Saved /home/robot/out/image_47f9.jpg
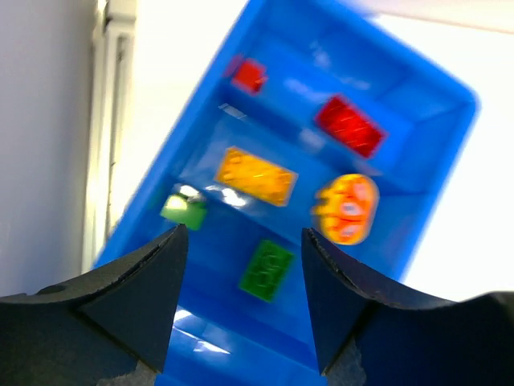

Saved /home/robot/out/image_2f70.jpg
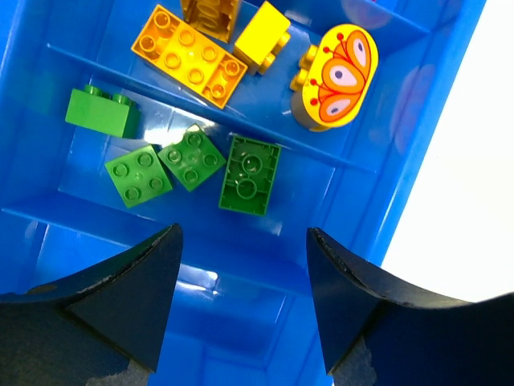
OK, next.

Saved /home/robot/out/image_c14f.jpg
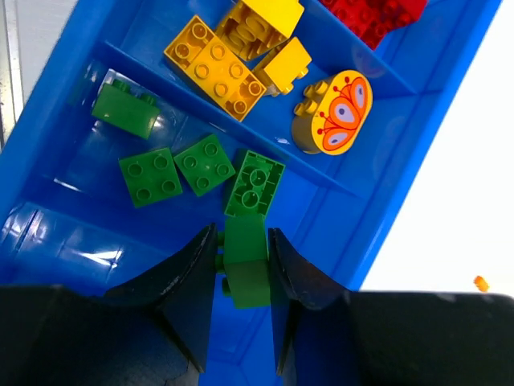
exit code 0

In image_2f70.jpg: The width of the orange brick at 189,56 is 3.2 centimeters.
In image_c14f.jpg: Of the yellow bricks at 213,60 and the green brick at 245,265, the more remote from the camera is the yellow bricks.
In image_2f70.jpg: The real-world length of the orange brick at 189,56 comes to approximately 6.4 centimeters.
